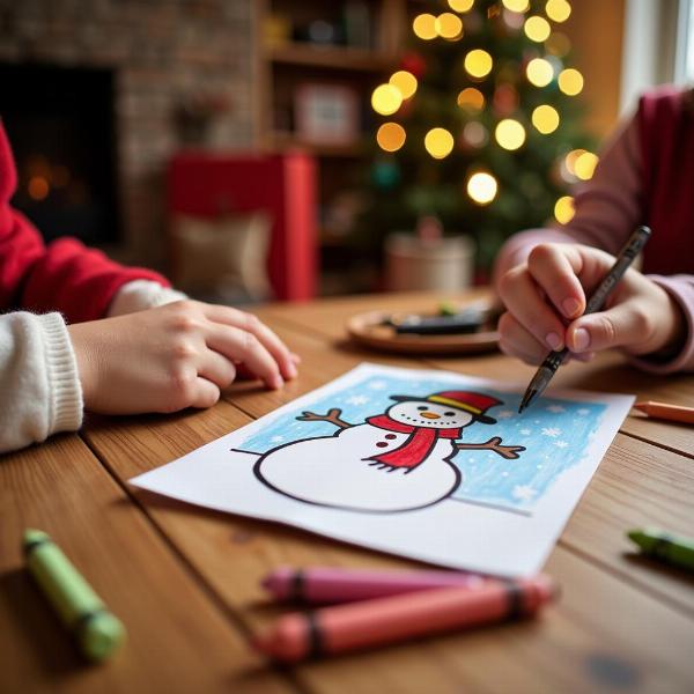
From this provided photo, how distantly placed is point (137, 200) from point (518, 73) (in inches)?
72.4

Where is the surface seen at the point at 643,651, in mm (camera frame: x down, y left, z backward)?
(106, -103, -240)

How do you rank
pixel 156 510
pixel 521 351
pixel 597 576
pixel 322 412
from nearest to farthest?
pixel 597 576 < pixel 156 510 < pixel 322 412 < pixel 521 351

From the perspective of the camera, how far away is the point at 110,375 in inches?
18.5

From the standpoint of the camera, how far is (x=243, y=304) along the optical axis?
2578 mm

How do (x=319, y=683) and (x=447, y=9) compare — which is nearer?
(x=319, y=683)

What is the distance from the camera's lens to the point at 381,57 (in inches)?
146

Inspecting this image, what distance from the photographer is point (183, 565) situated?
11.8 inches

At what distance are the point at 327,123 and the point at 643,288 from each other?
3.38 meters

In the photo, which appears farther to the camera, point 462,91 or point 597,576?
point 462,91

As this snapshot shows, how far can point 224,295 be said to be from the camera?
262 cm

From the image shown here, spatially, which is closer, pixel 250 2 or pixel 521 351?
pixel 521 351

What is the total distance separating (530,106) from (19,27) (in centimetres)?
224

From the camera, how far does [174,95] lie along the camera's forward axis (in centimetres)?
329

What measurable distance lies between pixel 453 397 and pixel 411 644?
300mm

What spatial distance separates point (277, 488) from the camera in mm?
367

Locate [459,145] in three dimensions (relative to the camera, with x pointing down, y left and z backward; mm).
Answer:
(-889, -497, -3045)

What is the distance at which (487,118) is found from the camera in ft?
9.76

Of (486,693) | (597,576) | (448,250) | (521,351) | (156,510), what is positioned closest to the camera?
(486,693)

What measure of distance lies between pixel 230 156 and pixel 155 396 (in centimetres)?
294

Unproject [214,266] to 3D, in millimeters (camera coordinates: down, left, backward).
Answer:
(-321, 529, -2760)

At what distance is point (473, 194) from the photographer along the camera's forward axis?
10.0 ft

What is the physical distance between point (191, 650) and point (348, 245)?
387 cm
